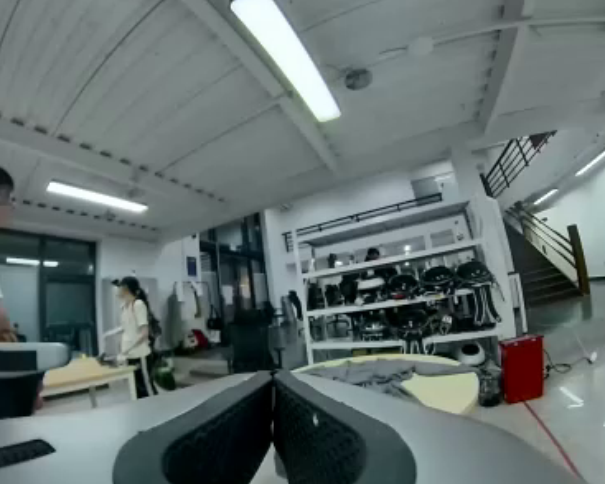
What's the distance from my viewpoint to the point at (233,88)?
roughly 173.3 centimetres
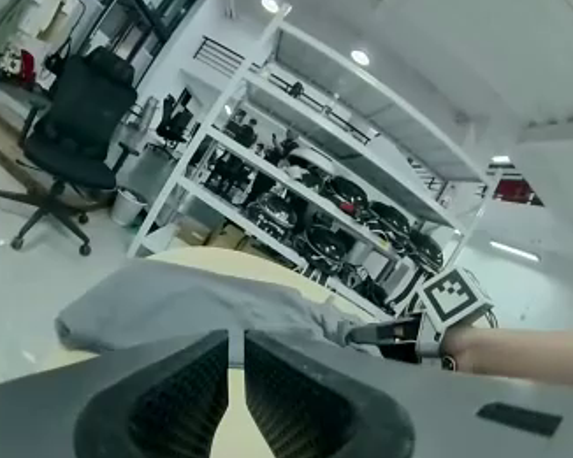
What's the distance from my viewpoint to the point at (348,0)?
roughly 180.2 centimetres
